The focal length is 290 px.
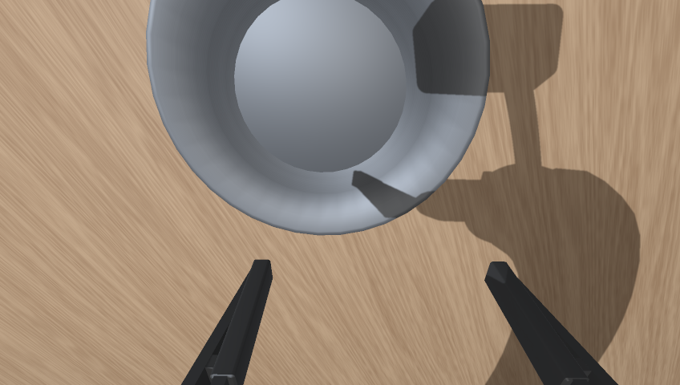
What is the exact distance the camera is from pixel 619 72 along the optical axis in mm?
175

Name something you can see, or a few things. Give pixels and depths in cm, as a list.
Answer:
- plate (320, 102): 18.8 cm

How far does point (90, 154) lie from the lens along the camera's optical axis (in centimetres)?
21.8

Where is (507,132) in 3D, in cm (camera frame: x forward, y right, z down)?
(19.5, 11.2, -4.0)

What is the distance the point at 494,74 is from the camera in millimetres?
179

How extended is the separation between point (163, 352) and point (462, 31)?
0.419 m

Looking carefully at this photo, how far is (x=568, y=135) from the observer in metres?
0.194

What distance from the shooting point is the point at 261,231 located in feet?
0.802

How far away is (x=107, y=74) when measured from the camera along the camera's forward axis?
19.0 centimetres

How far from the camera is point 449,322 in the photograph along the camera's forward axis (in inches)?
11.29

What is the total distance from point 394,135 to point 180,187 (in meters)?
0.168

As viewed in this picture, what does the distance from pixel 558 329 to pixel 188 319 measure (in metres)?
0.325

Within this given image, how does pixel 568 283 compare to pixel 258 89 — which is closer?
pixel 258 89

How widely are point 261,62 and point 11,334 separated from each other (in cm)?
43.3

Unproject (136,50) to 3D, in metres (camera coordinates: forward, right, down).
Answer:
(0.182, -0.127, -0.089)

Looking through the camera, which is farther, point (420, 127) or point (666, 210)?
point (666, 210)

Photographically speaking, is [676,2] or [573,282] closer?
[676,2]

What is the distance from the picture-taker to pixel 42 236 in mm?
259
